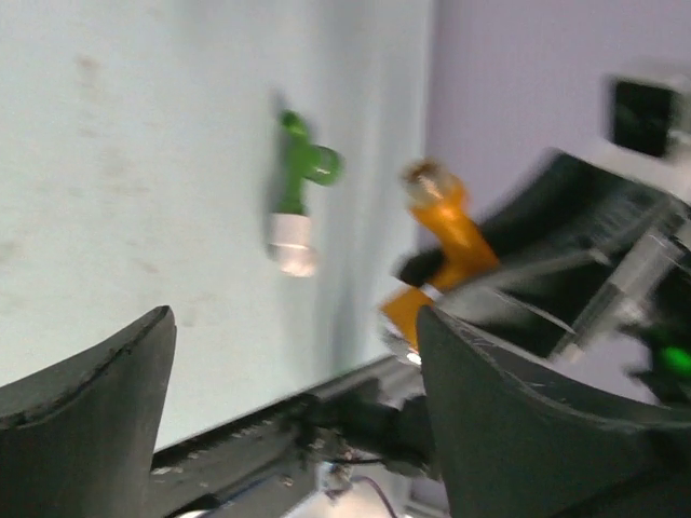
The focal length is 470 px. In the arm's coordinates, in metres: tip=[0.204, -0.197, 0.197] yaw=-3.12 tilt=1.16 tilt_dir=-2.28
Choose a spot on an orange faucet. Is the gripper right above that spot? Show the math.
Orange faucet: at (436, 191)
Spot straight below the gripper: (7, 268)
Gap right in the image ~ 0.086 m
Gap up in the image ~ 0.040 m
Image right, in the arm's axes = (cos(yaw), sin(yaw)) = (cos(-3.12), sin(-3.12)) = (-1.000, -0.022)
Image up, in the arm's axes = (-sin(yaw), cos(yaw)) = (0.022, -1.000)
Move = gap right * image right + gap up * image up = 0.086 * (-1.000, -0.022) + 0.040 * (0.022, -1.000) = (-0.085, -0.042) m
New position = tip + move = (0.204, -0.197) + (-0.085, -0.042) = (0.119, -0.239) m
Length of the move = sqrt((-0.085)**2 + (-0.042)**2) = 0.095 m
Lined up (within 0.02 m)? 0.095 >= 0.02, so no
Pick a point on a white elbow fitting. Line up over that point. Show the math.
White elbow fitting: at (296, 256)
Spot straight below the gripper: (7, 268)
Gap right in the image ~ 0.236 m
Gap up in the image ~ -0.016 m (measured parallel to the ground, though from here the point appears above the landing spot)
Image right, in the arm's axes = (cos(yaw), sin(yaw)) = (cos(-3.12), sin(-3.12)) = (-1.000, -0.022)
Image up, in the arm's axes = (-sin(yaw), cos(yaw)) = (0.022, -1.000)
Move = gap right * image right + gap up * image up = 0.236 * (-1.000, -0.022) + (-0.016) * (0.022, -1.000) = (-0.236, 0.011) m
New position = tip + move = (0.204, -0.197) + (-0.236, 0.011) = (-0.032, -0.186) m
Length of the move = sqrt((-0.236)**2 + 0.011**2) = 0.236 m
Lined up to begin with (within 0.02 m)? 0.236 >= 0.02, so no
